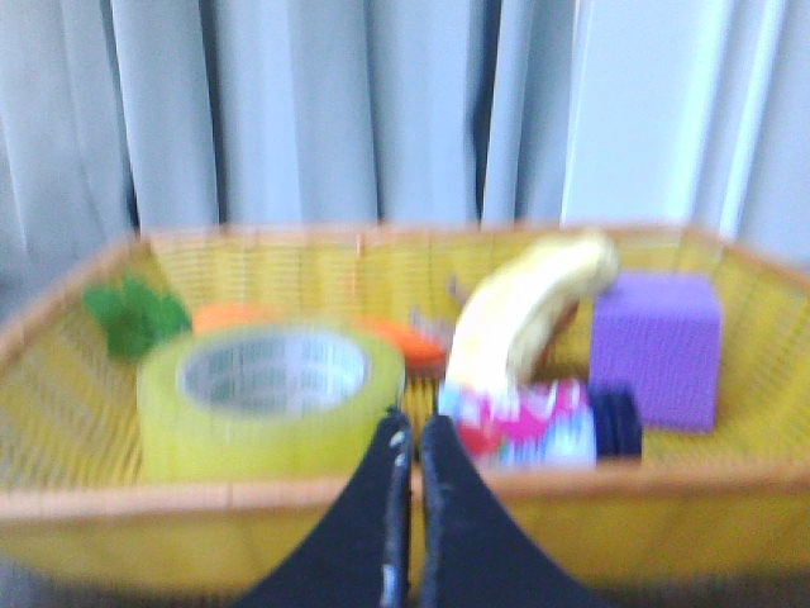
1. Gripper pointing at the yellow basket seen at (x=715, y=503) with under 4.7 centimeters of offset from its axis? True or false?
False.
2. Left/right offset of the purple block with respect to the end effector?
12.3 centimeters right.
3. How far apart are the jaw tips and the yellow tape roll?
Around 21.1 centimeters.
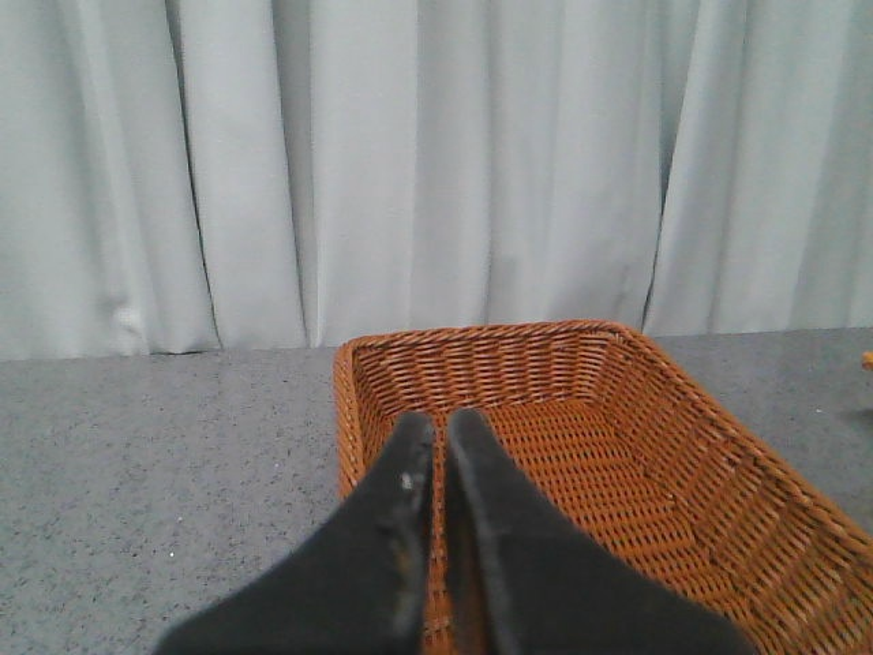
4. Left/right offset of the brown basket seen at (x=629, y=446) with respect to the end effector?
14.2 centimeters right.
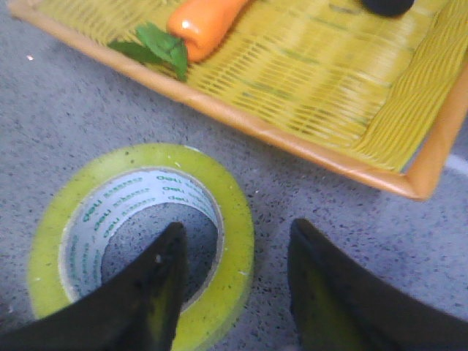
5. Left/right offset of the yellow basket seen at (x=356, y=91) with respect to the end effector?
9.1 centimeters right.
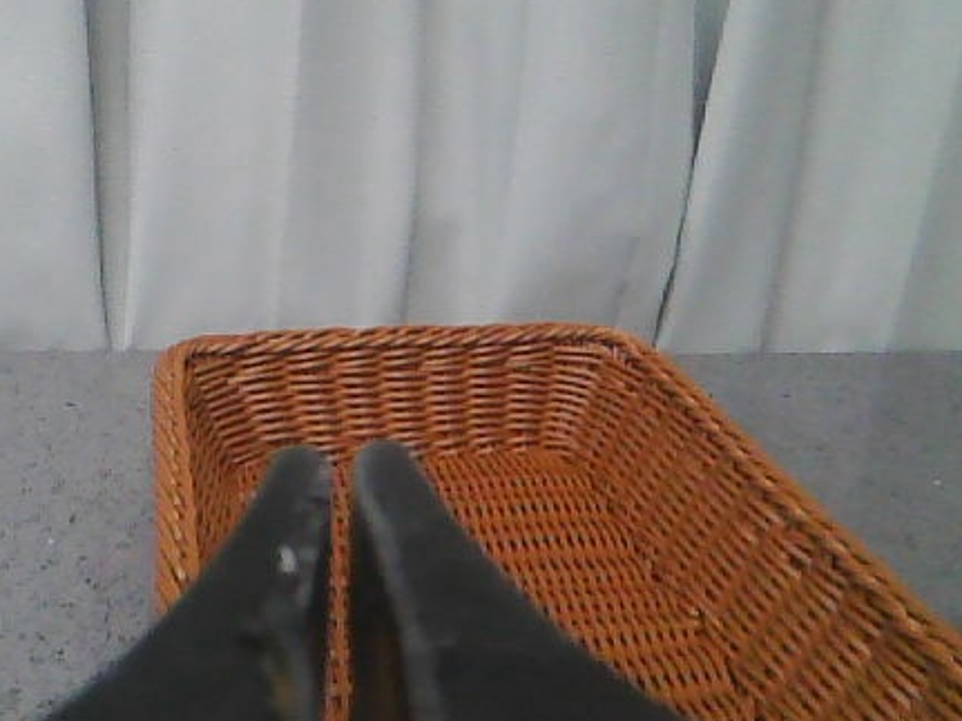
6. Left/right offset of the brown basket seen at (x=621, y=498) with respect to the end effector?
13.2 centimeters right.
